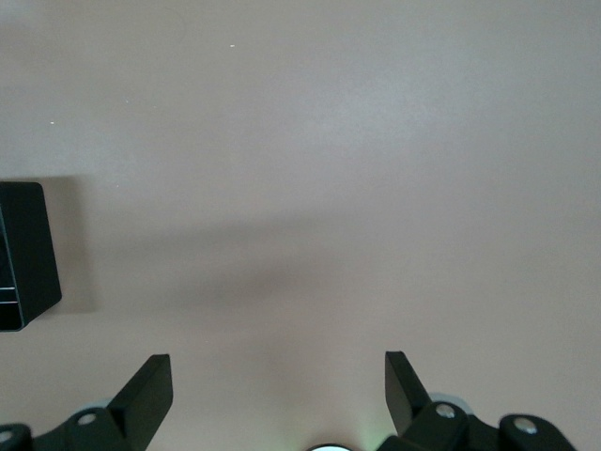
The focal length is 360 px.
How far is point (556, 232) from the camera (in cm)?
59.9
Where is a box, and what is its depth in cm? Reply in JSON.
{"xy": [23, 248], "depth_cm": 57.6}
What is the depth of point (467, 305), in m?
0.633
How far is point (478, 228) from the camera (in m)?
0.606
